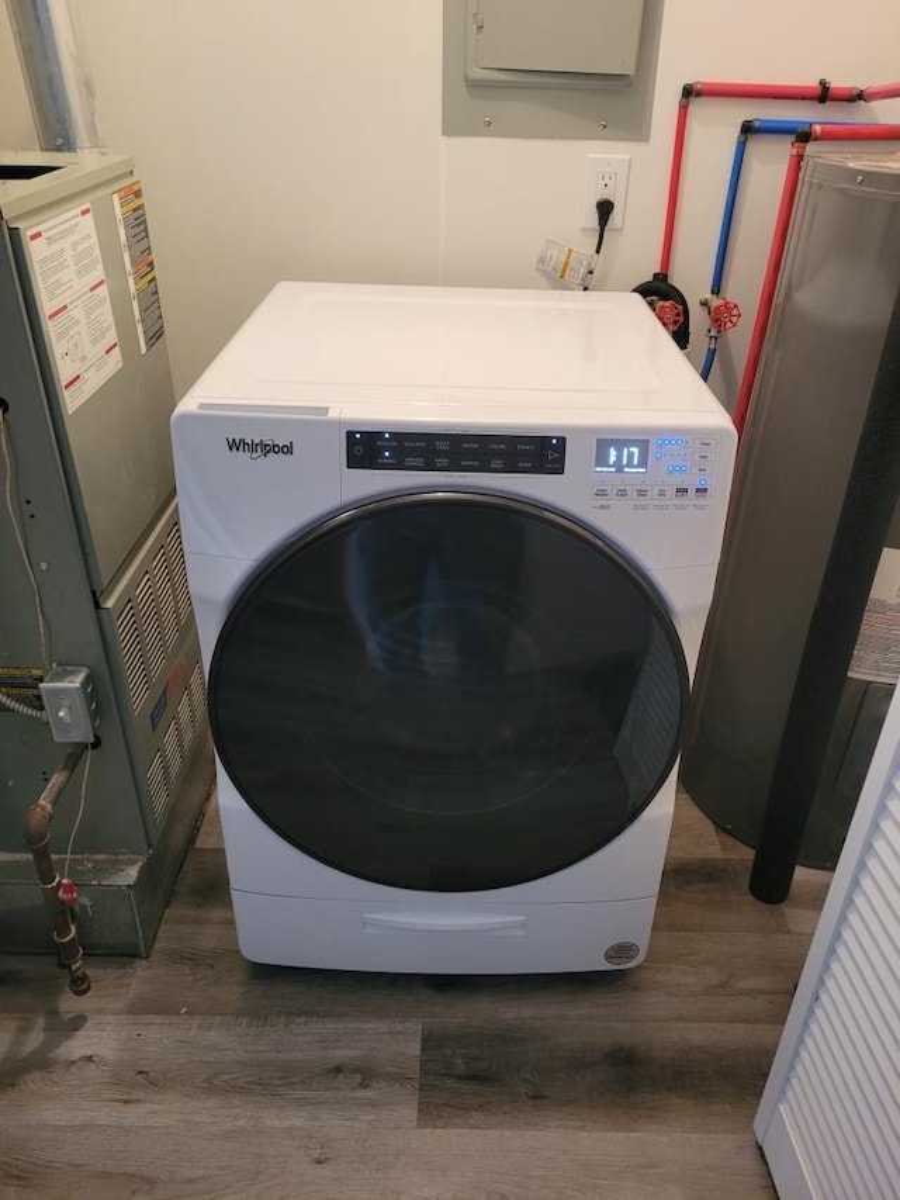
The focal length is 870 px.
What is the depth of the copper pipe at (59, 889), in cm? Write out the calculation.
Endpoints: (73, 747), (76, 995)
Physical span ~ 35.0 cm
Span in the image = sqrt((76 - 73)**2 + (995 - 747)**2) = 248 px
Distance = focal length * physical span / span in the image = 870 * 35.0 / 248 = 122.8 cm
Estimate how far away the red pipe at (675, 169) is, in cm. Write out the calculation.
Endpoints: (686, 85), (663, 276)
Physical span ~ 33.1 cm
Span in the image = sqrt((686 - 663)**2 + (276 - 85)**2) = 192 px
Distance = focal length * physical span / span in the image = 870 * 33.1 / 192 = 150.0 cm
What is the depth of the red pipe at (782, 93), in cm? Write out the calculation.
Endpoints: (681, 92), (862, 93)
Physical span ~ 29.7 cm
Span in the image = sqrt((862 - 681)**2 + (93 - 92)**2) = 181 px
Distance = focal length * physical span / span in the image = 870 * 29.7 / 181 = 142.8 cm
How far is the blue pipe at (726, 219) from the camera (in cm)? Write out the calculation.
Endpoints: (745, 123), (714, 296)
Physical span ~ 30.6 cm
Span in the image = sqrt((745 - 714)**2 + (296 - 123)**2) = 176 px
Distance = focal length * physical span / span in the image = 870 * 30.6 / 176 = 151.3 cm
